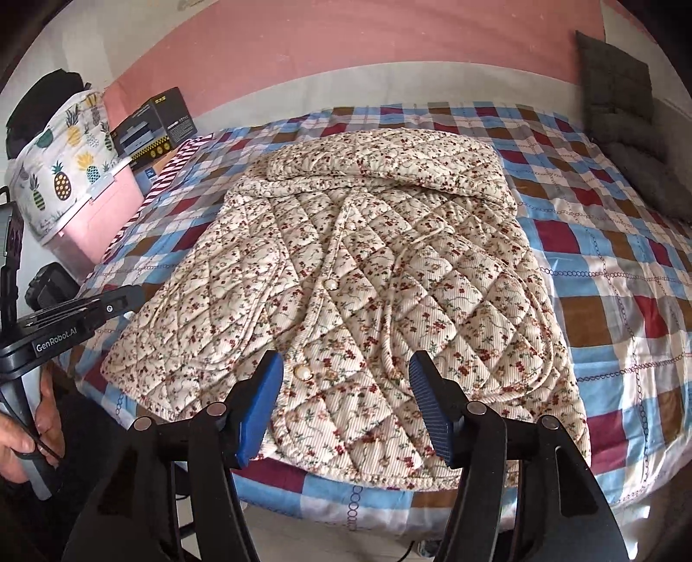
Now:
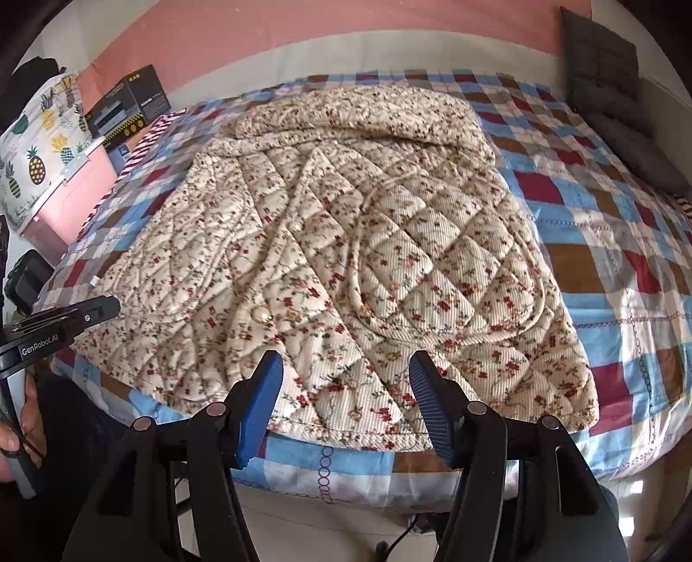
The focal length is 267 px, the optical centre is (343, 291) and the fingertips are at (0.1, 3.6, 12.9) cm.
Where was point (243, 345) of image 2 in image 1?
[287, 401]
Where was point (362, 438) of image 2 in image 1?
[388, 480]
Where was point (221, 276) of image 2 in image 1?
[262, 330]
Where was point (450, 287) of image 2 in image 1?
[470, 353]
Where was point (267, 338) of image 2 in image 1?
[309, 396]
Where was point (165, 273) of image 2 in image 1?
[205, 321]
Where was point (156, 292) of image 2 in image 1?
[198, 339]
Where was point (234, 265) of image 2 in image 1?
[274, 320]
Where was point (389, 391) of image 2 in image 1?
[413, 443]
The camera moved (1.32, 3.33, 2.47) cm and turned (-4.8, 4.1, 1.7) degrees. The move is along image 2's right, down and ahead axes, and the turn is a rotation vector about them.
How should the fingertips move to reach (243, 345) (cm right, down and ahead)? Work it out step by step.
Same point in image 1: (287, 401)
Lens distortion: too large to triangulate
Estimated depth ≈ 16.6 cm
Right of the camera ≈ -6.7 cm
Down from the camera ≈ 3.6 cm
Offset = (right, down, depth) − fingertips = (-6.7, 3.6, 16.6) − (0.1, 3.6, 12.9) = (-6.8, 0.0, 3.7) cm
Between the fingers? no
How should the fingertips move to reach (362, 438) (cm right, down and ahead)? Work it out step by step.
Same point in image 1: (388, 480)
Lens distortion: too large to triangulate
Estimated depth ≈ 14.2 cm
Right of the camera ≈ 1.1 cm
Down from the camera ≈ 8.8 cm
Offset = (right, down, depth) − fingertips = (1.1, 8.8, 14.2) − (0.1, 3.6, 12.9) = (1.0, 5.2, 1.3) cm
Between the fingers? no
